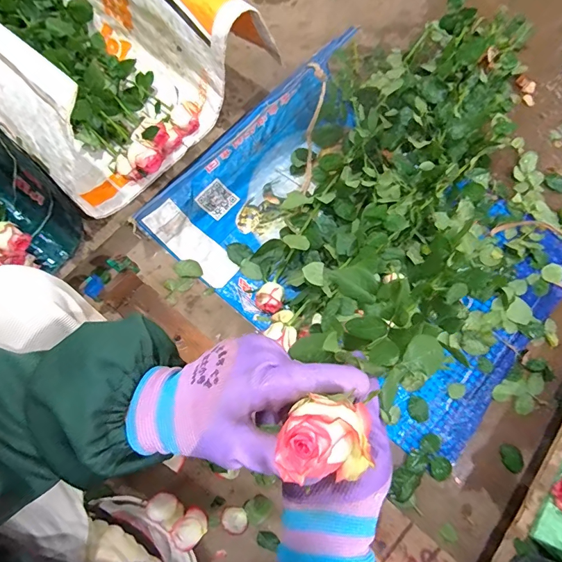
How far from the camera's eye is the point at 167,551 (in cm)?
66.4

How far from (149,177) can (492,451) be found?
2.835 ft

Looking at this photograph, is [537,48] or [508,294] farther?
[537,48]

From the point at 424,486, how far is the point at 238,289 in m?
0.521

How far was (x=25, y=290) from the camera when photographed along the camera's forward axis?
0.378 metres

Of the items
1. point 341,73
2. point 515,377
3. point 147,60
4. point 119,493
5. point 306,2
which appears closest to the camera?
point 119,493

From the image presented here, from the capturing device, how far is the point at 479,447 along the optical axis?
74.8 cm

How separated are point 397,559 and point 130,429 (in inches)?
21.25

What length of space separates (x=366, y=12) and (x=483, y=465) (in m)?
1.193

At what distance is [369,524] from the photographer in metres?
0.265

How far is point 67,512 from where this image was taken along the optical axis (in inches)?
17.04

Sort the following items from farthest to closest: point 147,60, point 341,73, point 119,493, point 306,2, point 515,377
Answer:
point 306,2
point 341,73
point 147,60
point 515,377
point 119,493

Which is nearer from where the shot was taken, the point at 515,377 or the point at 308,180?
the point at 515,377

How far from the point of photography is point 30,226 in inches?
31.19

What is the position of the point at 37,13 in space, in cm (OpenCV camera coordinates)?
(-53.8, -58.8, 88.8)

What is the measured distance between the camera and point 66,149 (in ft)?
2.091

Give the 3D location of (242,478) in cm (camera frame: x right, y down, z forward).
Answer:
(-7.1, 36.6, 71.8)

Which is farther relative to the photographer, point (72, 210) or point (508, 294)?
point (508, 294)

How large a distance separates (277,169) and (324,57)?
0.245 m

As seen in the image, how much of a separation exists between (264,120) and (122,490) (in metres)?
0.835

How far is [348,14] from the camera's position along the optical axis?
116.6 cm

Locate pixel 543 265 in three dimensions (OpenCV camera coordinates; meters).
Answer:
(0.558, -0.031, 0.867)

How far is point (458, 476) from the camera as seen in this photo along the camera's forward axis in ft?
2.396
